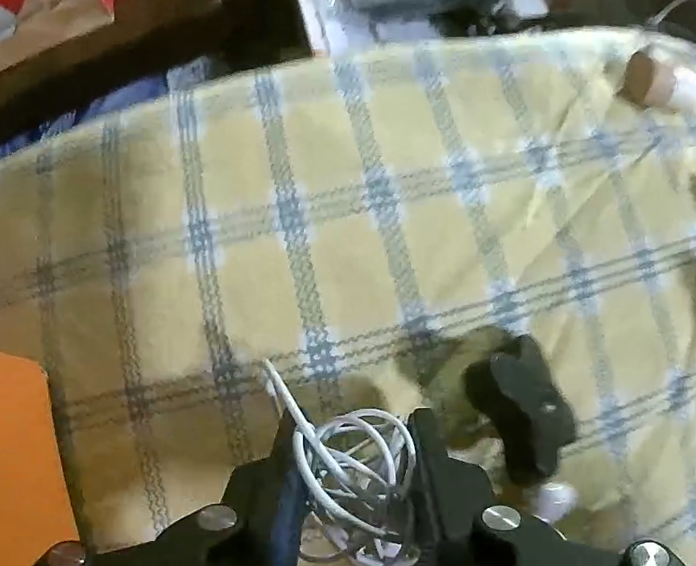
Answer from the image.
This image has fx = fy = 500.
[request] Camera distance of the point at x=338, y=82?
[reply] Approximately 15.4 cm.
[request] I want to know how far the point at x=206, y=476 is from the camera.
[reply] Approximately 12.4 cm.
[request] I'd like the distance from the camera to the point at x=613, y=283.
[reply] Approximately 13.7 cm.
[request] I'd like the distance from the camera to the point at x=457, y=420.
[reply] Approximately 12.8 cm.
